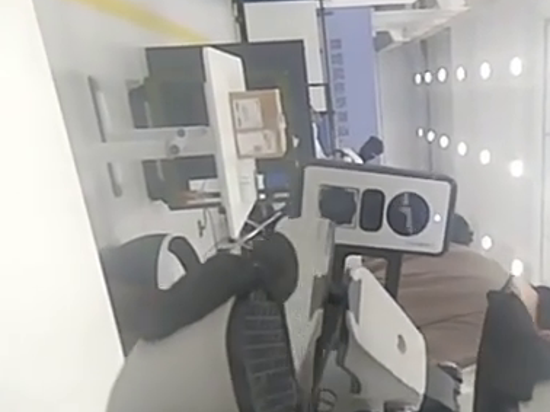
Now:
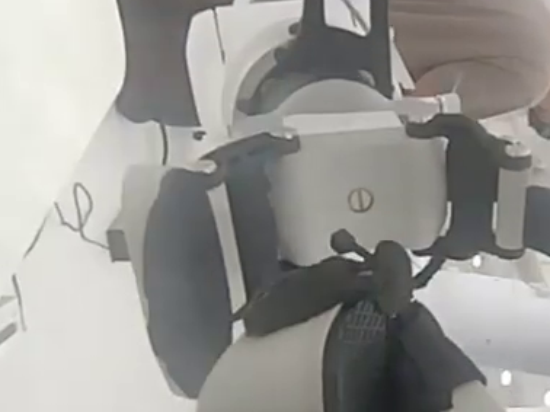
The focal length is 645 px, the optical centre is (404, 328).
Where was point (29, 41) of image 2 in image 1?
[39, 395]
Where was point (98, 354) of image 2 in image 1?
out of view
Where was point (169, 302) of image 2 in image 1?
out of view
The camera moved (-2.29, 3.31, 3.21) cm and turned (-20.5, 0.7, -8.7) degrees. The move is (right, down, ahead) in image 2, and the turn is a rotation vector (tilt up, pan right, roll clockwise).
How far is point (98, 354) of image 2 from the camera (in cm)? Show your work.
In image 1: out of view, so can't triangulate
Depth: about 221.3 cm
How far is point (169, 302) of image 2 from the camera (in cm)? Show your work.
In image 1: out of view, so can't triangulate
Depth: about 15.6 cm
